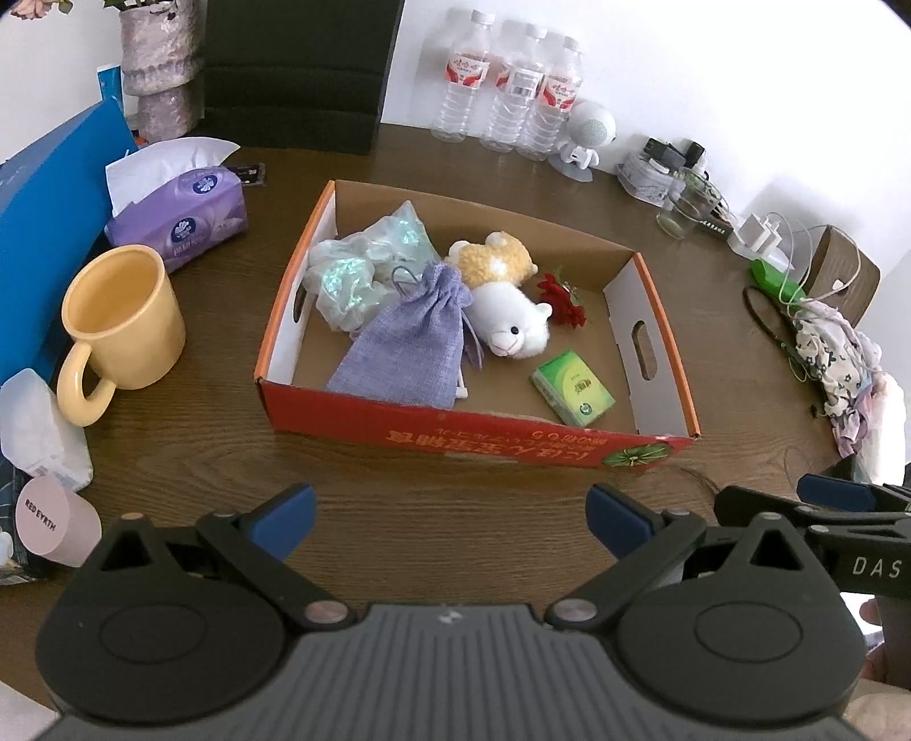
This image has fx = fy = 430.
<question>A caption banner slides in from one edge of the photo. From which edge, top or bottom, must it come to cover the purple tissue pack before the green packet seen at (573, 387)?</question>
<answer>Top.</answer>
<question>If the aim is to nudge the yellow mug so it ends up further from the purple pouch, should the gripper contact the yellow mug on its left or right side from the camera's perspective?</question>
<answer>Right.</answer>
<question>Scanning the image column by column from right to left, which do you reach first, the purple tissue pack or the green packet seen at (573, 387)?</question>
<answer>The green packet.</answer>
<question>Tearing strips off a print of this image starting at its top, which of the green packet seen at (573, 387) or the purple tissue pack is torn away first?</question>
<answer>The purple tissue pack.</answer>
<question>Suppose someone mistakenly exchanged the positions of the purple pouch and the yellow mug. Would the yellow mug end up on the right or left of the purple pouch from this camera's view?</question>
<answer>Right.</answer>
